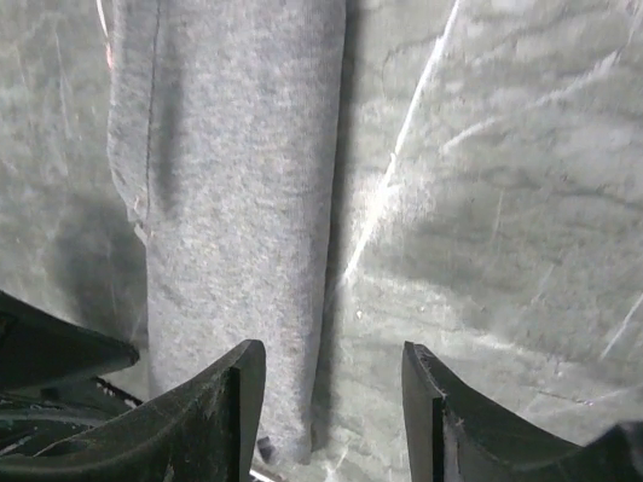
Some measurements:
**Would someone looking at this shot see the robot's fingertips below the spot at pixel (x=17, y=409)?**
No.

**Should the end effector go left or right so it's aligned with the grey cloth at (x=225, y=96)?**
Left.

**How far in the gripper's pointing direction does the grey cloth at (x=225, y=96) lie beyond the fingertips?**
About 0.08 m.

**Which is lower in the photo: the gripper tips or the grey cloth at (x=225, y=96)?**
The gripper tips.

